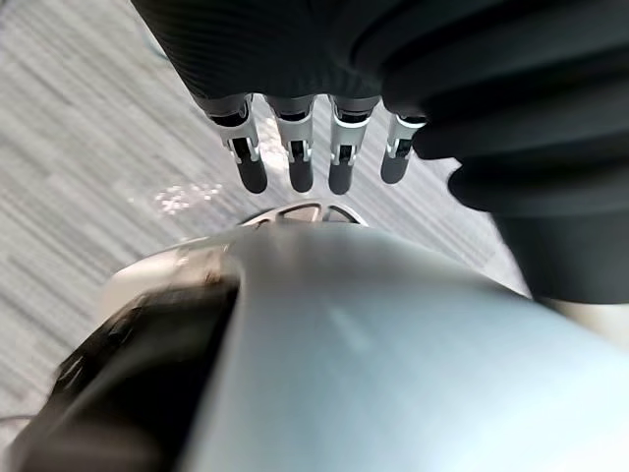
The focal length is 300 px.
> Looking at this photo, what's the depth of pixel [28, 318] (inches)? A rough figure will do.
21 in
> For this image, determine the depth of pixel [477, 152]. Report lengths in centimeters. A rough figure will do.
6 cm
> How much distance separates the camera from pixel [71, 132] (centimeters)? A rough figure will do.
50 cm
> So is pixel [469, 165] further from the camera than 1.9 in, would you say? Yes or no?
yes
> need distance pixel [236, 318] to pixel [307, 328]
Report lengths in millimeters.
40 mm
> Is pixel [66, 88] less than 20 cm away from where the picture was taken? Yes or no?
no
